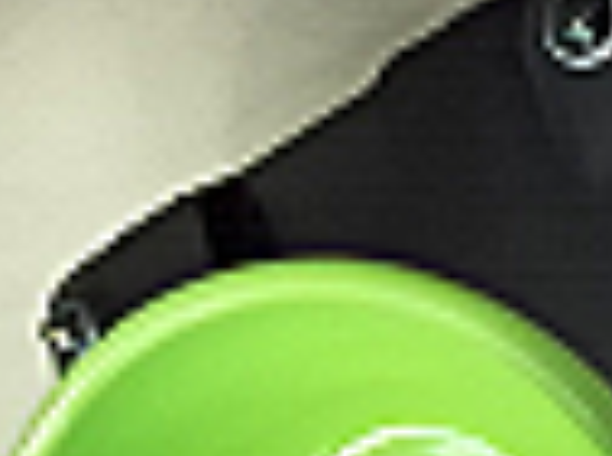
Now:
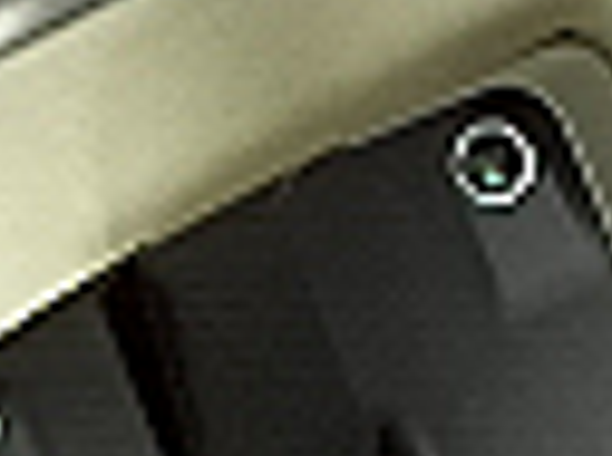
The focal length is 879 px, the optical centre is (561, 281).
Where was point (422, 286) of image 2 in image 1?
[505, 164]
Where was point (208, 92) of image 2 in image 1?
[336, 54]
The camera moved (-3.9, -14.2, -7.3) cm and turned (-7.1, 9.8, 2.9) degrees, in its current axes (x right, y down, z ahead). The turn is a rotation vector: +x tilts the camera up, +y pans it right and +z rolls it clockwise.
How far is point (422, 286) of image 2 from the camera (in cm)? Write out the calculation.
Match in image 1: (505, 164)
Lens distortion: small
Without the rotation = (505, 164) rotated by (7.1, -9.8, -2.9) degrees = (338, 53)
Parallax in y = 53 − 286 = -233 px
Pixels from centre = 53 − 281 = -228 px
Depth = (focal length × move down − pixels from centre × move ahead) ÷ parallax = (879 × (-14.2) − (-228) × (-7.3)) ÷ (-233) = (-12481.8 − 1664.4) ÷ (-233) = -14146.2 ÷ (-233) = 60.7 cm
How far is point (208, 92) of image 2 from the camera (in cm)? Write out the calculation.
Match in image 1: (336, 54)
Lens distortion: small
Without the rotation = (336, 54) rotated by (7.1, -9.8, -2.9) degrees = (137, -69)
Parallax in y = -69 − 92 = -161 px
Pixels from centre = -69 − 281 = -350 px
Depth = (focal length × move down − pixels from centre × move ahead) ÷ parallax = (879 × (-14.2) − (-350) × (-7.3)) ÷ (-161) = (-12481.8 − 2555) ÷ (-161) = -15036.8 ÷ (-161) = 93.4 cm
